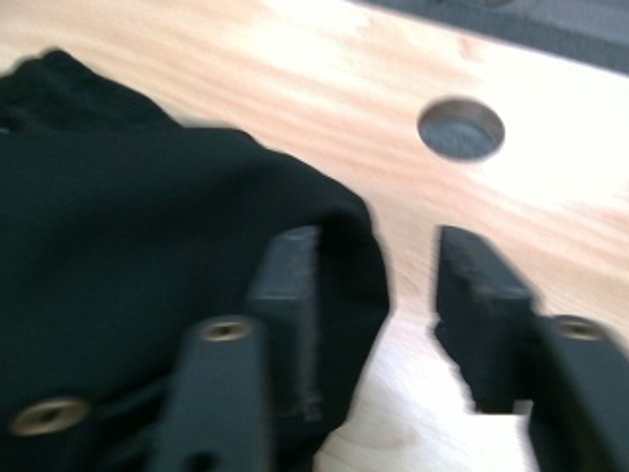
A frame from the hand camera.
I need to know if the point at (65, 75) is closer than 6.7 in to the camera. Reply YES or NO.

NO

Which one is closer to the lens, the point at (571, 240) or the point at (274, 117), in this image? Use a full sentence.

Between the point at (571, 240) and the point at (274, 117), the lens is nearest to the point at (571, 240).

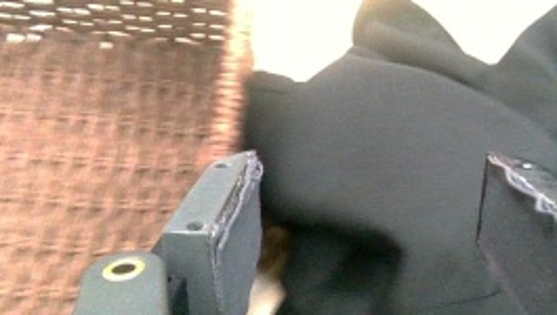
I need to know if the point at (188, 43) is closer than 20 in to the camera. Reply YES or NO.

YES

